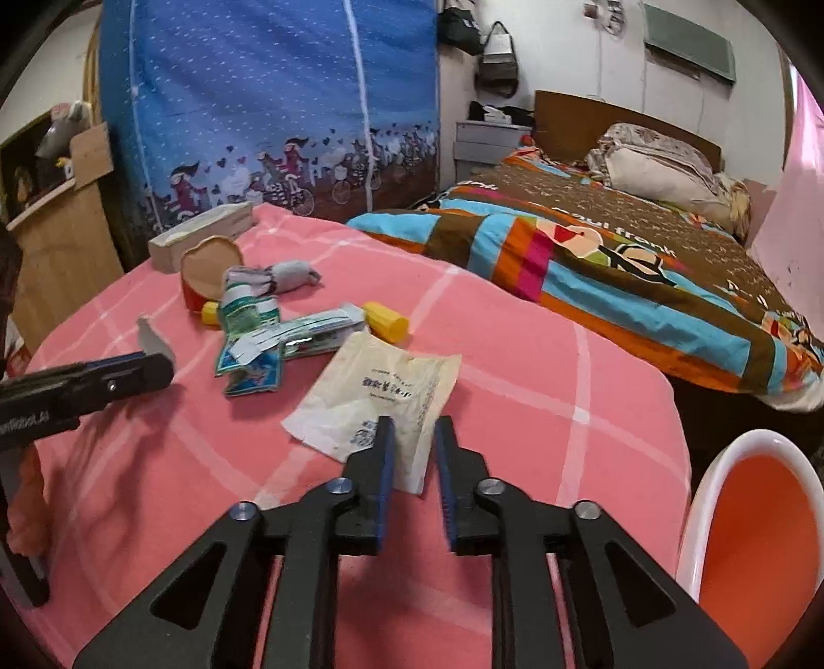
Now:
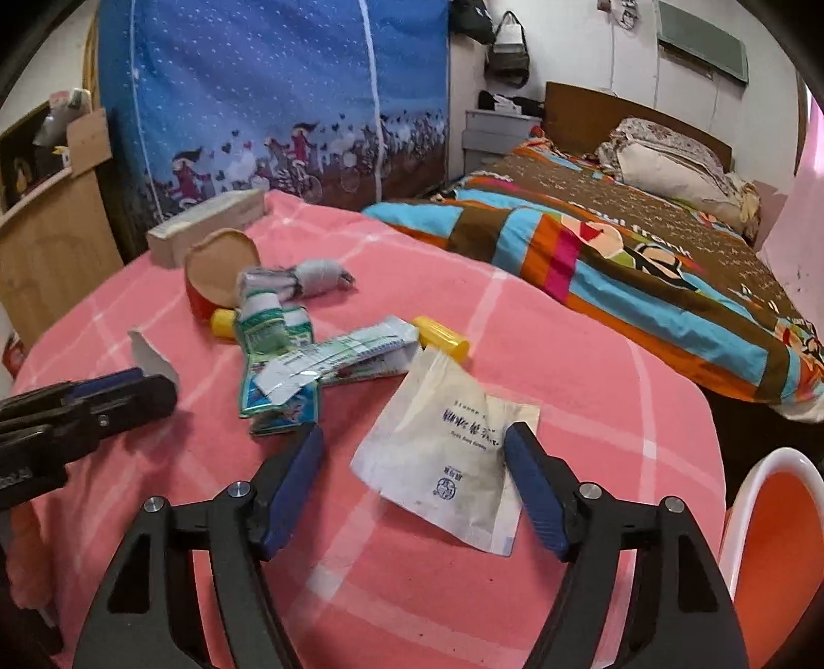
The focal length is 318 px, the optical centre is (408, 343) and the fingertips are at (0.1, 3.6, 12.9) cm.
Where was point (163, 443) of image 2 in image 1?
[158, 410]
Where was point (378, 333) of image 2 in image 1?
[331, 314]
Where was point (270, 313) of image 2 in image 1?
[245, 300]
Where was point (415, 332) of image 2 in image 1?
[363, 314]
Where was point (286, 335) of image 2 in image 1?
[257, 317]
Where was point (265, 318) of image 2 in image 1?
[240, 304]
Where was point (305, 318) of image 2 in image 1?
[274, 306]
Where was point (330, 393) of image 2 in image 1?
[291, 364]
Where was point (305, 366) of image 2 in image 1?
[267, 337]
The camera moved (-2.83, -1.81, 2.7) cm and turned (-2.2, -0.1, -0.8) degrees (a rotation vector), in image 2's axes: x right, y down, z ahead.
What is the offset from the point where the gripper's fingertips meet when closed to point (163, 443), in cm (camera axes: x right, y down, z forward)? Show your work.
Same point in image 1: (158, 410)
Lens distortion: too large to triangulate
Depth by eye: about 11.0 cm
Right of the camera: about -11.4 cm
Down from the camera: about 4.7 cm
Offset = (right, down, depth) - fingertips = (-11.4, 4.7, 11.0) - (0.1, 3.6, 12.9) = (-11.5, 1.1, -1.9) cm
Is that point where the fingertips would close? no
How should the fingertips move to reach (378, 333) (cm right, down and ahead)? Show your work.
Same point in image 1: (331, 314)
Lens distortion: small
Corrected for the turn = (331, 314) rotated by (2.2, 0.1, 0.8) degrees = (332, 301)
Shift in x = 332 - 378 = -46 px
Pixels from centre = 332 - 408 = -76 px
Depth = (focal length * move right - pixels from centre * move ahead) / shift = (318 * (-2.83) - (-76) * 2.7) / (-46) = (-899.94 - (-205.2)) / (-46) = -694.74 / (-46) = 15.1 cm
Right of the camera = (x - centre x) * depth / focal length = (378 - 408) * 15.1 / 318 = -1.4 cm
Down from the camera = (y - centre y) * depth / focal length = (333 - 343) * 15.1 / 318 = -0.5 cm
Offset = (right, down, depth) - fingertips = (-1.4, -0.5, 15.1) - (0.1, 3.6, 12.9) = (-1.5, -4.1, 2.2) cm
Is that point where the fingertips would close? no
